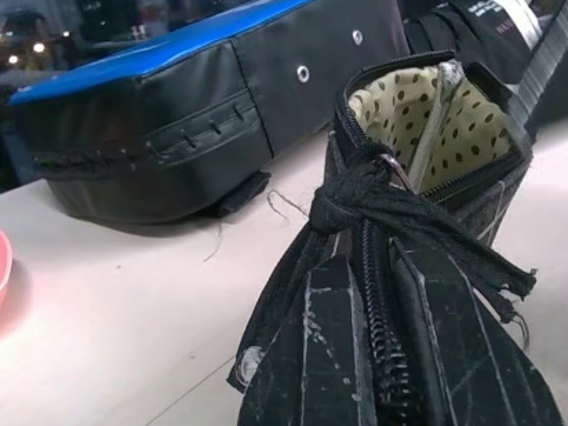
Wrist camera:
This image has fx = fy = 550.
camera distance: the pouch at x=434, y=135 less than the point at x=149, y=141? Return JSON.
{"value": true}
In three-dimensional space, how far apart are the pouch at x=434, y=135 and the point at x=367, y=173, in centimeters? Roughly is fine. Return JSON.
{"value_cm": 7}
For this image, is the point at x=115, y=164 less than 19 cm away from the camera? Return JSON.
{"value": false}
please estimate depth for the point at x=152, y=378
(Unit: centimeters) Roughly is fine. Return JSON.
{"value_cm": 26}
